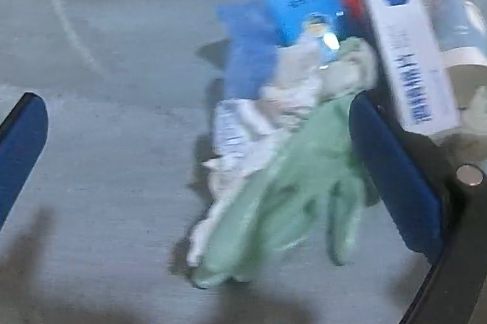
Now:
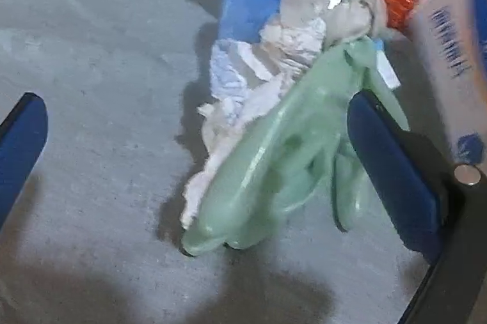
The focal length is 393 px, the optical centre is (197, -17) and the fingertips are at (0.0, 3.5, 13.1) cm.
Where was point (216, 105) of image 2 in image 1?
[219, 160]
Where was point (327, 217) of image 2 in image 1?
[322, 253]
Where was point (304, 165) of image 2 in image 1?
[301, 208]
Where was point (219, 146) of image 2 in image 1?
[223, 195]
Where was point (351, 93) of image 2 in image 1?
[342, 144]
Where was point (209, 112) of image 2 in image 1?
[214, 166]
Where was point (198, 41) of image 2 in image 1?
[206, 95]
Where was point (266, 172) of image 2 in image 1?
[265, 215]
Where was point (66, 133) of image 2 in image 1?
[88, 183]
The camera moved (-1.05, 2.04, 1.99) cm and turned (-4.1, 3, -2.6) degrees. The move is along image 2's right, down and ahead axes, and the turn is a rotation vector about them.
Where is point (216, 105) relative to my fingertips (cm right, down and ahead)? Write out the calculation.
In image 1: (219, 160)
Lens distortion: noticeable, but triangulation still works here
Corrected for the turn = (219, 160) rotated by (4.1, -3, 2.6) degrees = (191, 127)
Parallax in x = 191 − 216 = -25 px
Pixels from centre = 191 − 197 = -6 px
Depth = (focal length × move right − pixels from centre × move ahead) / parallax = (393 × (-1.05) − (-6) × 1.99) / (-25) = (-412.65 − (-11.94)) / (-25) = -400.71 / (-25) = 16.0 cm
Right of the camera = (x − centre x) × depth / focal length = (216 − 197) × 16.0 / 393 = 0.8 cm
Down from the camera = (y − centre y) × depth / focal length = (105 − (-17)) × 16.0 / 393 = 5.0 cm
From the fingertips = (right, down, depth) − fingertips = (0.8, 5.0, 16.0) − (0.0, 3.5, 13.1) = (0.8, 1.5, 2.9) cm
Is that point where the fingertips would close? no
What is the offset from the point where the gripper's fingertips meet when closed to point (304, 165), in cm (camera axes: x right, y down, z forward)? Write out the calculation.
In image 1: (301, 208)
Lens distortion: noticeable, but triangulation still works here
Corrected for the turn = (301, 208) rotated by (4.1, -3, 2.6) degrees = (267, 174)
Parallax in x = 267 − 304 = -37 px
Pixels from centre = 267 − 197 = 70 px
Depth = (focal length × move right − pixels from centre × move ahead) / parallax = (393 × (-1.05) − 70 × 1.99) / (-37) = (-412.65 − 139.3) / (-37) = -551.95 / (-37) = 14.9 cm
Right of the camera ≈ 4.5 cm
Down from the camera ≈ 7.7 cm
From the fingertips = (right, down, depth) − fingertips = (4.5, 7.7, 14.9) − (0.0, 3.5, 13.1) = (4.5, 4.2, 1.8) cm
Is that point where the fingertips would close? no
